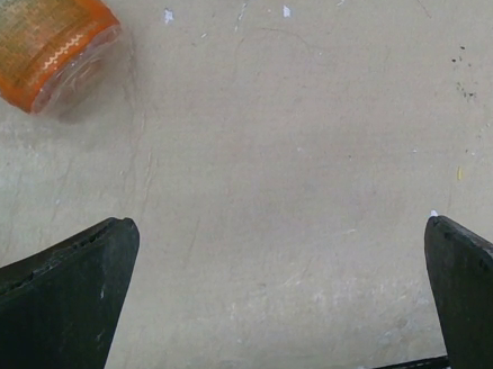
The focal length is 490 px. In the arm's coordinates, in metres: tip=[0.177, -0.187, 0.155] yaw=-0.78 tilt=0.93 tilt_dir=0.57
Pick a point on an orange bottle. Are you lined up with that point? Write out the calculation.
Orange bottle: at (5, 8)
Going straight down, the gripper lands at: (217, 200)
Error right in the image ≈ -0.099 m
Error up in the image ≈ 0.084 m
Image right, in the arm's axes = (cos(yaw), sin(yaw)) = (cos(-0.78), sin(-0.78)) = (0.711, -0.703)
Image up, in the arm's axes = (-sin(yaw), cos(yaw)) = (0.703, 0.711)
Move = error right × image right + error up × image up = -0.099 × (0.711, -0.703) + 0.084 × (0.703, 0.711) = (-0.011, 0.129) m
Goal = tip + move = (0.177, -0.187) + (-0.011, 0.129) = (0.166, -0.058) m
Distance to move = √((-0.011)² + 0.129²) = 0.129 m
Lined up (within 0.02 m)? 0.129 ≥ 0.02, so no
